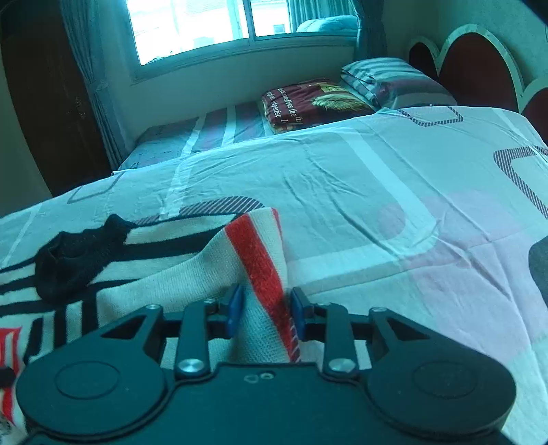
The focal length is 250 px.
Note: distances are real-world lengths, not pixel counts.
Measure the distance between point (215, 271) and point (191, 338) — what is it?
0.100 m

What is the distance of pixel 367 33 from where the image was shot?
1252 millimetres

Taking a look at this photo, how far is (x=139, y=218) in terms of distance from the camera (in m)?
0.259

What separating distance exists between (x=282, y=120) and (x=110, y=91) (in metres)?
1.288

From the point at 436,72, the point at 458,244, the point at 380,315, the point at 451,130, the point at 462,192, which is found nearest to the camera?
the point at 380,315

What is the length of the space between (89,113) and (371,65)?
6.518ft

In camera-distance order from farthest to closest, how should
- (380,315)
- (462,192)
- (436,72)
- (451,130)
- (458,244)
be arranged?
(436,72) → (451,130) → (462,192) → (458,244) → (380,315)

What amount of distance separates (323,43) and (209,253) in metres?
1.850

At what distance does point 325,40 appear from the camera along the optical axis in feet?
4.523

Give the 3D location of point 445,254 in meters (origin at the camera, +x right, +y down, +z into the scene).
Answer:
(0.135, 0.016, 0.165)

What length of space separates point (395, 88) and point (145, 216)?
1.235 meters

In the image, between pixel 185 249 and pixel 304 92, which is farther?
pixel 304 92

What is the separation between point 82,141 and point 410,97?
2.278 metres

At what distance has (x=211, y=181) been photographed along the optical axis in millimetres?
290

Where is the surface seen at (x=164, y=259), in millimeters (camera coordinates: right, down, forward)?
(-89, 21, 200)

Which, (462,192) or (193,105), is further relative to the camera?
(193,105)

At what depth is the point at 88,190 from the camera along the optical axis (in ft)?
1.142

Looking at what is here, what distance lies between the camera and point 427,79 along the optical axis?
98.1cm

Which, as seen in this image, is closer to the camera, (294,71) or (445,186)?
(445,186)

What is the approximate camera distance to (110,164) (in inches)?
62.50

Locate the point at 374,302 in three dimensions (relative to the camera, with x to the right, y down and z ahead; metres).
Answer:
(0.067, 0.044, 0.150)

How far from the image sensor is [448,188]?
0.218 meters

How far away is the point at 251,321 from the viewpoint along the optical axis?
13.3 centimetres
